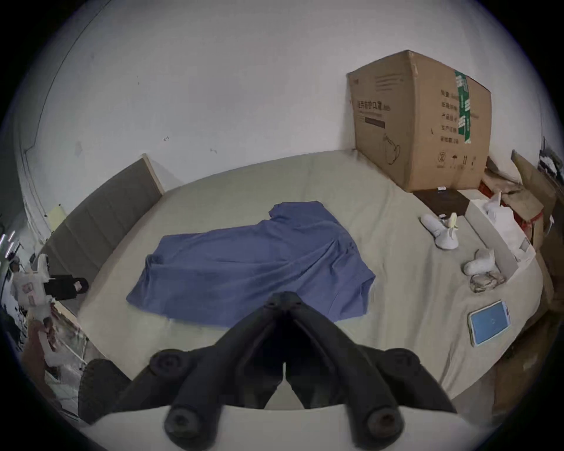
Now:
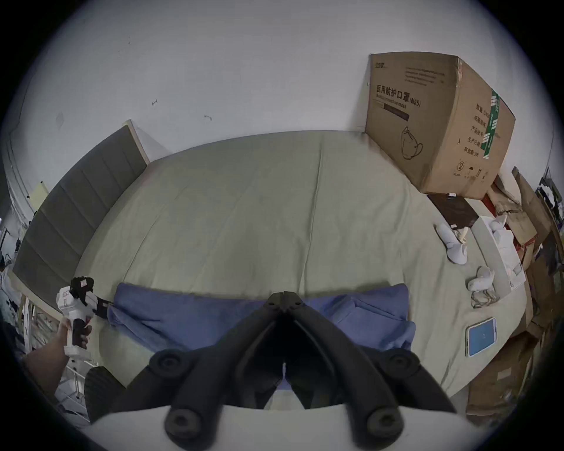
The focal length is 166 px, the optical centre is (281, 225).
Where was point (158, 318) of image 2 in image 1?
[163, 310]
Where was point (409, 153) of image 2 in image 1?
[391, 158]
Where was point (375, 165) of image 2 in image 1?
[361, 175]
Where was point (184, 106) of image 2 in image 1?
[192, 141]
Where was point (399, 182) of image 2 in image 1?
[383, 186]
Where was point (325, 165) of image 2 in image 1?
[313, 182]
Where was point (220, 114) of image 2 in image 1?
[224, 147]
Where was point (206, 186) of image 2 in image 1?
[212, 209]
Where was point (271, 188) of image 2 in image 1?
[264, 206]
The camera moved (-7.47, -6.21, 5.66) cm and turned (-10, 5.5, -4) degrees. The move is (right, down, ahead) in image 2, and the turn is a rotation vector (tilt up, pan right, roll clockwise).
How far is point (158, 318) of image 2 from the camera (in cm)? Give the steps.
In image 1: (163, 310)
Lens distortion: too large to triangulate
Depth ≈ 25.5 cm
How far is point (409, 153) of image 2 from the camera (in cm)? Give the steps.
In image 1: (391, 158)
Lens distortion: too large to triangulate
Depth ≈ 48.0 cm
